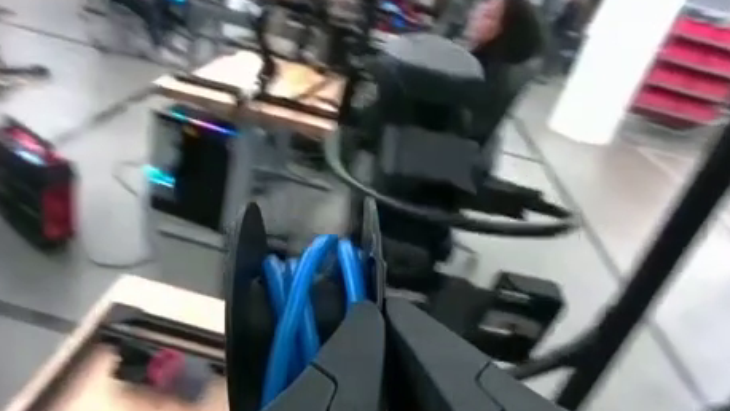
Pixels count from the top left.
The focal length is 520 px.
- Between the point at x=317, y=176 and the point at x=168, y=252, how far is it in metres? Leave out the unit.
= 1.30
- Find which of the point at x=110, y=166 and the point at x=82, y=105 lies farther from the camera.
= point at x=82, y=105
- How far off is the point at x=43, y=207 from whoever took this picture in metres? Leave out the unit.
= 2.02
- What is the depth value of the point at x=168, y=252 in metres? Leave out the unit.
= 2.34
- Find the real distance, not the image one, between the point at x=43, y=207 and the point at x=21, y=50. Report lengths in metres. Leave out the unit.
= 3.09
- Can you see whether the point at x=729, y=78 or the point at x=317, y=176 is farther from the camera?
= point at x=729, y=78
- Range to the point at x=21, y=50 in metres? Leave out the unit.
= 4.27
